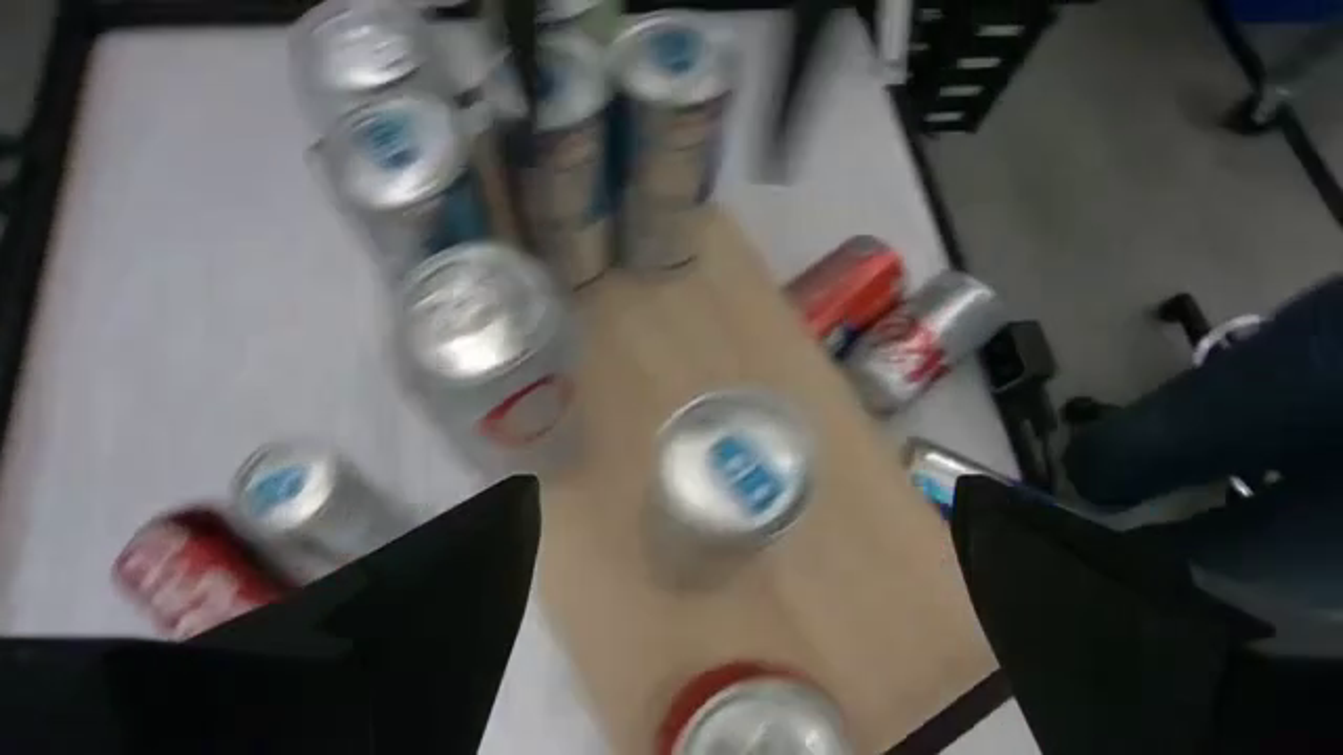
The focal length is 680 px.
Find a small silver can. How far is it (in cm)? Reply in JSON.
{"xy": [735, 460], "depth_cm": 21.2}
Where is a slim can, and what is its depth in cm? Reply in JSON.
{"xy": [487, 344], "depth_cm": 23.2}
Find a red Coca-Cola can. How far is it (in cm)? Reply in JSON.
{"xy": [189, 569], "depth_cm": 38.0}
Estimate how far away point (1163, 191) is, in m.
1.753
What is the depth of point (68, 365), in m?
0.484
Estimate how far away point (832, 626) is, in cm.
32.4
